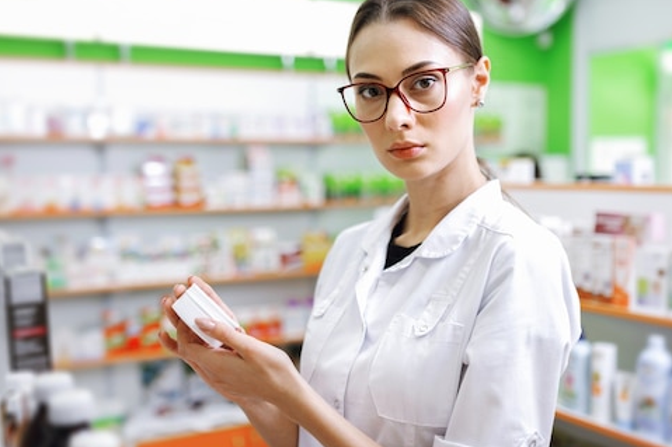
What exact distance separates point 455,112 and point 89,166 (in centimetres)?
425

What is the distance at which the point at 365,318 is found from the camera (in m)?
1.24

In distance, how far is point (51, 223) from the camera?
485 cm

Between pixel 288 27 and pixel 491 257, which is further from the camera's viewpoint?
pixel 288 27

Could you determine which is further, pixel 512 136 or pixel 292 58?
pixel 512 136

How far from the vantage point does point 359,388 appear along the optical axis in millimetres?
1185

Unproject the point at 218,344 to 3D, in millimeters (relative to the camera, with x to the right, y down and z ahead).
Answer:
(-166, 170, 1045)

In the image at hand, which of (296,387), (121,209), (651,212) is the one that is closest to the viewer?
(296,387)

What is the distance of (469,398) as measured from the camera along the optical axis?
104 cm

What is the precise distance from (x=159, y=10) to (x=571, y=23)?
137 inches

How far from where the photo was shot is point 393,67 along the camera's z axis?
43.3 inches

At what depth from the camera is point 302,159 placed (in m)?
5.63

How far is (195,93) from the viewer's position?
5211 mm

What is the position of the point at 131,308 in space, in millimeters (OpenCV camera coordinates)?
(-1404, 587, 5104)

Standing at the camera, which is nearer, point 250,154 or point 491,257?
point 491,257

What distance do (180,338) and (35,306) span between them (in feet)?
3.09

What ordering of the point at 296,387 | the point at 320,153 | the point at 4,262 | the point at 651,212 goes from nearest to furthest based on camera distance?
the point at 296,387 < the point at 4,262 < the point at 651,212 < the point at 320,153

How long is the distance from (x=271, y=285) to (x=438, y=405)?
4475mm

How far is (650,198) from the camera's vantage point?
3.15 metres

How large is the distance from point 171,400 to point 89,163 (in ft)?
5.58

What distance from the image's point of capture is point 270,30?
17.9 ft

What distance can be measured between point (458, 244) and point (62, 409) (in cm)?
63

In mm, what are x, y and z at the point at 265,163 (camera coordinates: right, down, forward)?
(-500, -430, 5284)
